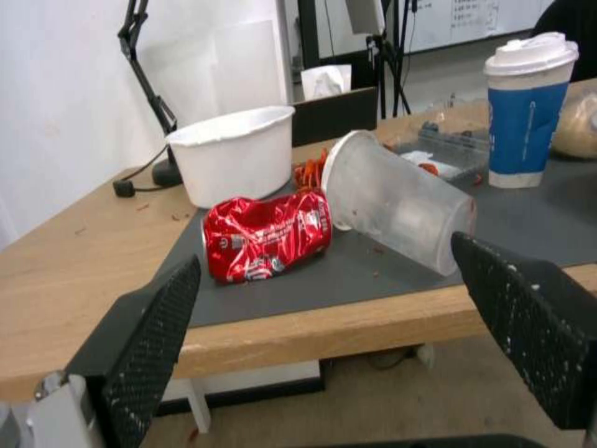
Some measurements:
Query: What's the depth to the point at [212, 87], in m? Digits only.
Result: 0.82
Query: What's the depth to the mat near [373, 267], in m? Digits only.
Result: 0.29
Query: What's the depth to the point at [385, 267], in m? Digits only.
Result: 0.29
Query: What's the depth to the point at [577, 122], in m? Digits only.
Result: 0.41
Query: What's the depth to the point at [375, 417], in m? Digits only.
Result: 1.09
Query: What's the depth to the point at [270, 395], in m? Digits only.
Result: 1.22
